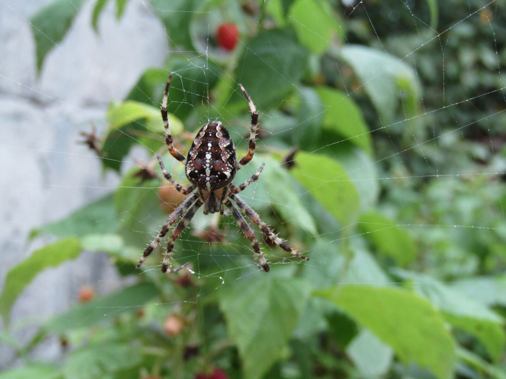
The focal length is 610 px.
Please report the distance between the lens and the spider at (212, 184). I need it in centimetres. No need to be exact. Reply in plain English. Estimated at 11 cm.
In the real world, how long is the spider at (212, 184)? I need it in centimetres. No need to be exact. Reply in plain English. 4 cm, roughly.
